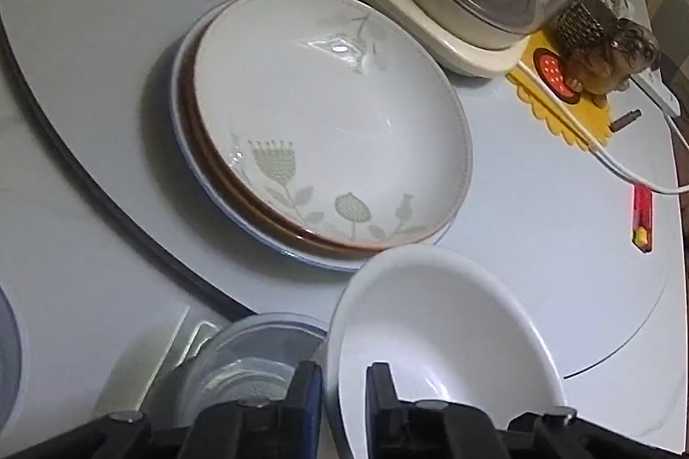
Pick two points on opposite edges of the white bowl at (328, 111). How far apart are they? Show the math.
True size ≈ 18.1 cm
Edge pixels: (224, 9), (442, 227)
Apparent size = √((442 − 224)² + (227 − 9)²) = 308 px
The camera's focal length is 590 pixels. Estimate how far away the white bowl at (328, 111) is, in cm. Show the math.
Depth = focal length × true size / apparent size = 590 × 18.1 / 308 = 34.7 cm
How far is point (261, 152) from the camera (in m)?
0.327
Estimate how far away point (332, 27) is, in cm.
37.7
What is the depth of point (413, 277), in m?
0.199
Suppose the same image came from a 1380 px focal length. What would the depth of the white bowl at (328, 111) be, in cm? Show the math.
Depth = focal length × true size / apparent size = 1380 × 18.1 / 308 = 81.1 cm
